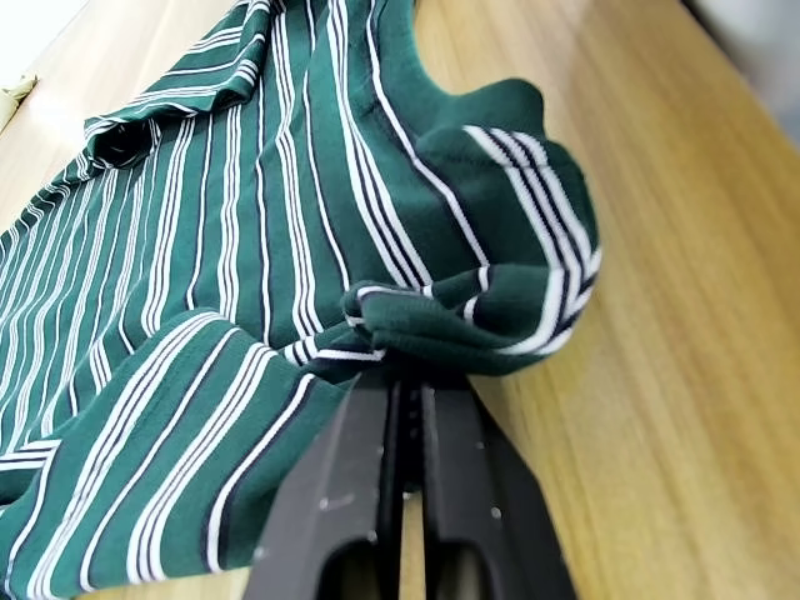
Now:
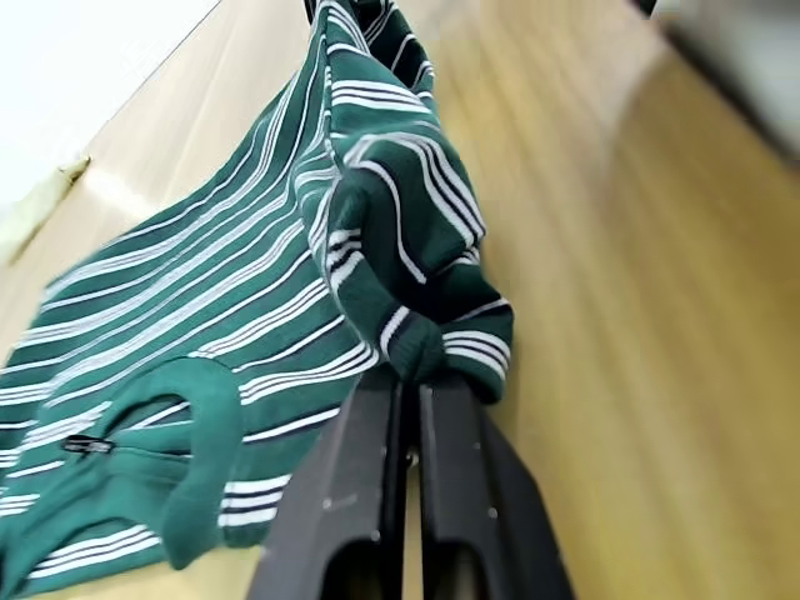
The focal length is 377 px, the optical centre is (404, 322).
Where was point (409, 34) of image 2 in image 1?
out of view
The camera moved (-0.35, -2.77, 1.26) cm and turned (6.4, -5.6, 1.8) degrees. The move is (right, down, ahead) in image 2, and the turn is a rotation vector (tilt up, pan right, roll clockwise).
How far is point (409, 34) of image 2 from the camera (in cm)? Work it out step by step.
In image 1: out of view, so can't triangulate
Depth ≈ 18.7 cm
